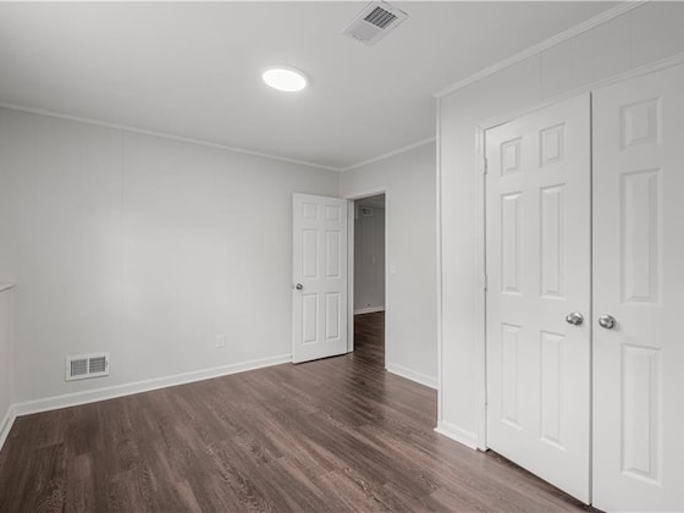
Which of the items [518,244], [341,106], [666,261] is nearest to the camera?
[666,261]

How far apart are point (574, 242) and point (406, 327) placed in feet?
7.69

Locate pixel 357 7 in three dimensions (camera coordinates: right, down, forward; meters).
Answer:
(0.08, -1.24, 1.74)

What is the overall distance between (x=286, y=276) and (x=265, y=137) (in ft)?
5.53

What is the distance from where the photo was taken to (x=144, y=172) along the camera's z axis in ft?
11.5

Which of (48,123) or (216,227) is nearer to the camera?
(48,123)

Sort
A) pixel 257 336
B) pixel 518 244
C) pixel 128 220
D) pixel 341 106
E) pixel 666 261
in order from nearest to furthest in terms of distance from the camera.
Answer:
pixel 666 261 < pixel 518 244 < pixel 341 106 < pixel 128 220 < pixel 257 336

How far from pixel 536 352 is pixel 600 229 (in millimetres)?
767

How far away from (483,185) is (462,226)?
0.31 meters

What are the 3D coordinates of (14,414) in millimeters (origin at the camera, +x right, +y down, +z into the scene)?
(-2624, 1266, 2890)

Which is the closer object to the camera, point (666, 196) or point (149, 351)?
point (666, 196)

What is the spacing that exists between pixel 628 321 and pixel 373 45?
6.54 feet

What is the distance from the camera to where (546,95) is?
197 centimetres

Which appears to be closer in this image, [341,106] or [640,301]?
[640,301]

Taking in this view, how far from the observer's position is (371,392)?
338 cm

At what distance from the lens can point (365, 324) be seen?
6.74m

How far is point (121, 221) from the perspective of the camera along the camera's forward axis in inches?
133

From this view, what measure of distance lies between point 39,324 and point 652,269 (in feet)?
13.9

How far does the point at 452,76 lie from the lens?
2.36 meters

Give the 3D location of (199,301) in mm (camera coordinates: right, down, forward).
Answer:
(-1519, 476, 3798)

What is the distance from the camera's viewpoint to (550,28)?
184 cm

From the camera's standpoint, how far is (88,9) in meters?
1.77

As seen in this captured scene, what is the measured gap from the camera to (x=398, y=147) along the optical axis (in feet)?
12.8
